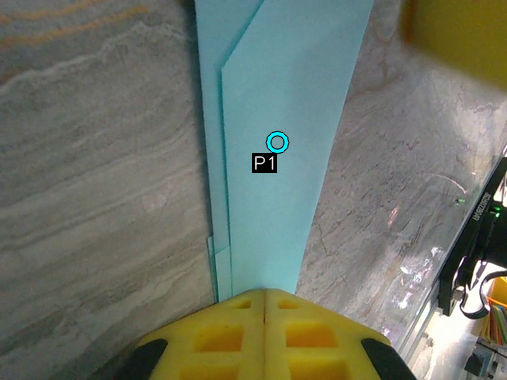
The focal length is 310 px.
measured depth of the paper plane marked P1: 8.4 cm.
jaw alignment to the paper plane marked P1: 0.4 cm to the right, then 4.7 cm up.
